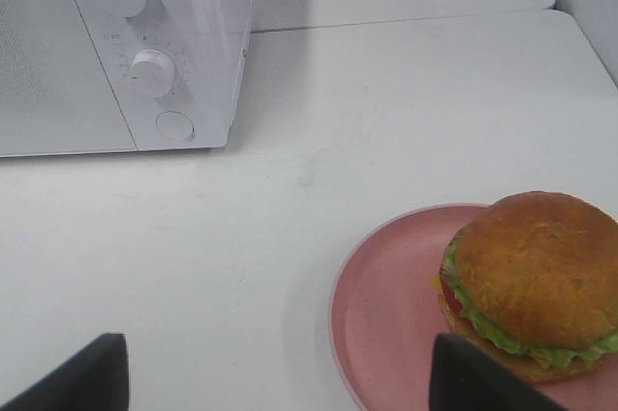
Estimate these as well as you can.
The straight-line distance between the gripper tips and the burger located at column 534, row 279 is 208 millimetres.
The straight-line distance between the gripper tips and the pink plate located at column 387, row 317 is 277 millimetres.
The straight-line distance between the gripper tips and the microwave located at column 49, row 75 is 446 millimetres.
